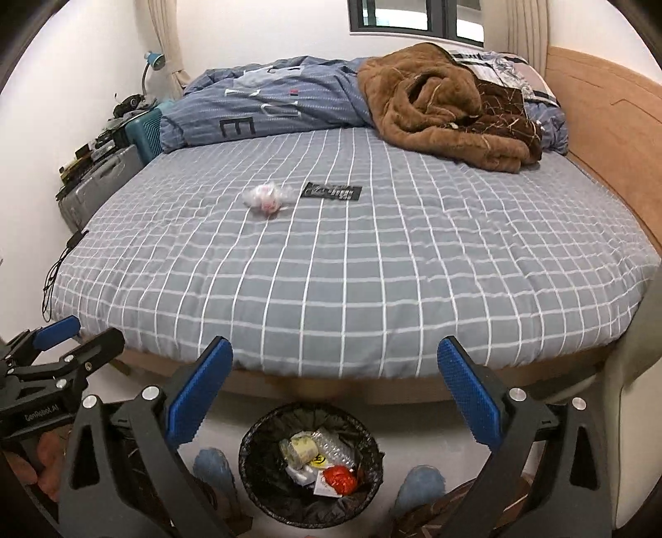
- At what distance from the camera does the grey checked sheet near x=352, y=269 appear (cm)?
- Approximately 35.3 cm.
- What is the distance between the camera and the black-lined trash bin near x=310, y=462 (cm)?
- 50.7 cm, roughly.
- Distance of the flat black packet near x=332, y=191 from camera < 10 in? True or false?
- false
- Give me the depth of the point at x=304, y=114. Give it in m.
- Looks like 0.839 m.
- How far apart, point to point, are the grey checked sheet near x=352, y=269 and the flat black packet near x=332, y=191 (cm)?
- I get 22.6 cm.
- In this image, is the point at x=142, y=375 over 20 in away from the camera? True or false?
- true
